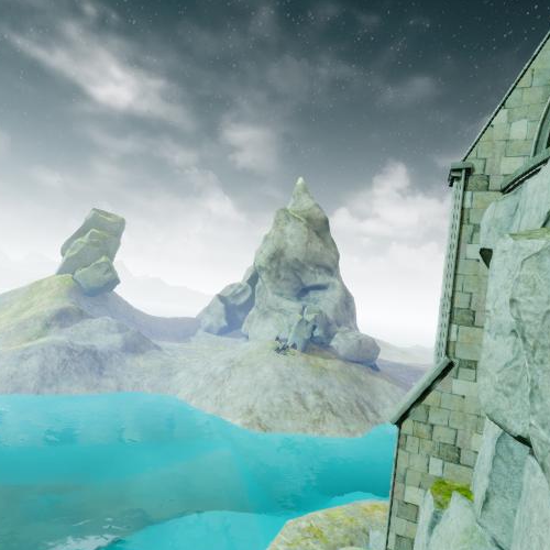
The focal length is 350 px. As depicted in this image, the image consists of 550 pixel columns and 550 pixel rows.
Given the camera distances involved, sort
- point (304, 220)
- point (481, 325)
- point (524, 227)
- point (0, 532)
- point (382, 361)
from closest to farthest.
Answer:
point (524, 227)
point (481, 325)
point (0, 532)
point (304, 220)
point (382, 361)

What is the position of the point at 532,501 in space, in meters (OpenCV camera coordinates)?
(2.76, 2.44, 3.69)

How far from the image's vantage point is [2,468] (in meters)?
26.2

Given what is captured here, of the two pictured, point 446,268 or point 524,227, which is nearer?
point 524,227

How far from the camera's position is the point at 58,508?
23215mm

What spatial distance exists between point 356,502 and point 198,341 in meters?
48.9

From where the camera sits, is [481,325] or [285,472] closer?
[481,325]

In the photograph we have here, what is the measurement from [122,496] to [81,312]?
2865 centimetres

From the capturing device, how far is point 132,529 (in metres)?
22.6

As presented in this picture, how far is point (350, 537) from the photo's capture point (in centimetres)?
1716

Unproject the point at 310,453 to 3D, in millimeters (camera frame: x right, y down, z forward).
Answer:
(3149, 16055, 30497)

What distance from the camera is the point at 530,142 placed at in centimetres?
860

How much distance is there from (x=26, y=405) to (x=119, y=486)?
13.8 meters

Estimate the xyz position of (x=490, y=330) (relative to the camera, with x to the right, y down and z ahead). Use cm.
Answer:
(273, 73, 452)

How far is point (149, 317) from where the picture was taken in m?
68.8

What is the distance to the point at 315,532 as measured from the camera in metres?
17.1

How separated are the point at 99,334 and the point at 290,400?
2692 cm

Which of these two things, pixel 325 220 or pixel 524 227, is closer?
pixel 524 227

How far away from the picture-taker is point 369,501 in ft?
70.3

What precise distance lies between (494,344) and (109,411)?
38.0 meters

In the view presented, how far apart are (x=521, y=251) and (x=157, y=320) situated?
231 ft

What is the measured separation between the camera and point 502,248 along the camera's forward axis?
473 cm

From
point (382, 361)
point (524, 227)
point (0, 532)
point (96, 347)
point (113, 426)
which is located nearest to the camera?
point (524, 227)
